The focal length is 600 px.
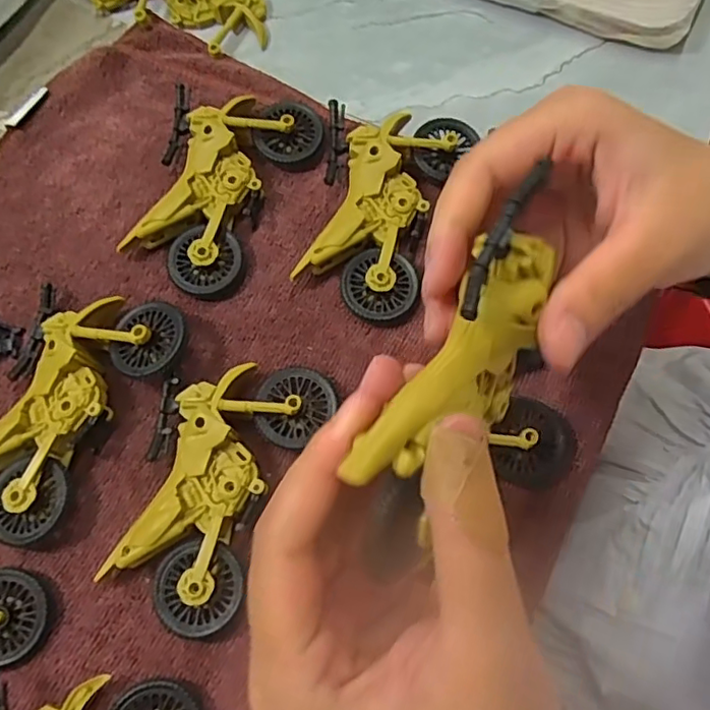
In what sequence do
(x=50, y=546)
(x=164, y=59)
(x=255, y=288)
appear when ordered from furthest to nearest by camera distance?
(x=164, y=59)
(x=255, y=288)
(x=50, y=546)

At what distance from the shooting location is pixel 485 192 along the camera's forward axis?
0.18 m

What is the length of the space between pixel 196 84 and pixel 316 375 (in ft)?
0.61

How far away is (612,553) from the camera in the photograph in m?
0.32

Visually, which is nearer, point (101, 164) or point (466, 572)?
point (466, 572)

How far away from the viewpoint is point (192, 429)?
0.841 ft

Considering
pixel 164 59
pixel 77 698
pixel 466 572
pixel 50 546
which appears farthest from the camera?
pixel 164 59

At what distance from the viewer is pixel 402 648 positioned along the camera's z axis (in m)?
0.15

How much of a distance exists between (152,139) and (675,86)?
29.8 cm

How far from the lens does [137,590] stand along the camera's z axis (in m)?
0.25

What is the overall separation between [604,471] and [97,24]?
1.325 feet

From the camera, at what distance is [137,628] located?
249mm

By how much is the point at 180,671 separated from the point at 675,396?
32.4cm

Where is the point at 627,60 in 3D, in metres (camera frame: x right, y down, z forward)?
(0.160, -0.173, 0.352)

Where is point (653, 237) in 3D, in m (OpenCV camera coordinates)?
(0.086, -0.034, 0.174)

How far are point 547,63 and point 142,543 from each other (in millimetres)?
335

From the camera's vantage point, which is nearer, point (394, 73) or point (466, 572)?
point (466, 572)

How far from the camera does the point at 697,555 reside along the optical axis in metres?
0.29

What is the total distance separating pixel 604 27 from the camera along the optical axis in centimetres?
34.6

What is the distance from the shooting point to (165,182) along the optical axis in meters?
0.32

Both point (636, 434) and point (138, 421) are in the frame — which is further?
point (636, 434)

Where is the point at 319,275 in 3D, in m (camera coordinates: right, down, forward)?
(-0.018, -0.040, 0.300)

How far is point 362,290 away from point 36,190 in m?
0.18
